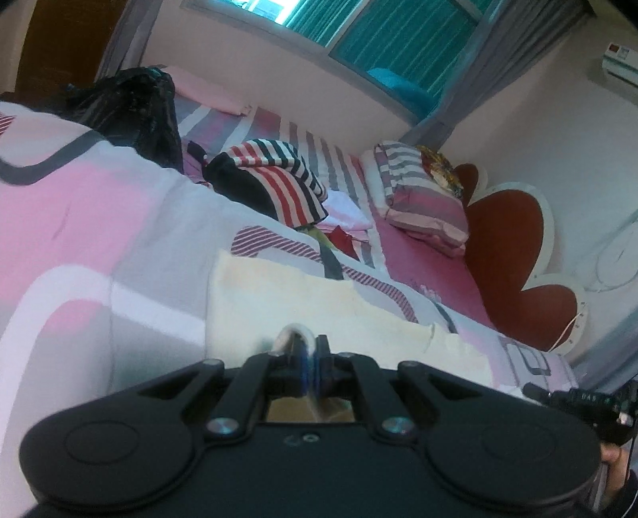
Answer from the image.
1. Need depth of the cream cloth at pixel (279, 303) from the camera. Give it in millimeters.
254
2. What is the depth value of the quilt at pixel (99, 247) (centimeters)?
17.9
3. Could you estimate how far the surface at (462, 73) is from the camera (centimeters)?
131.8
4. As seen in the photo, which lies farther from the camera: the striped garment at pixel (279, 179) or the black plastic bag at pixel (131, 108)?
striped garment
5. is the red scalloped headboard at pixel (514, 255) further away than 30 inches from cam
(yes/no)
yes
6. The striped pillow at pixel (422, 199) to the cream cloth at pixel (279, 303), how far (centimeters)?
120.4
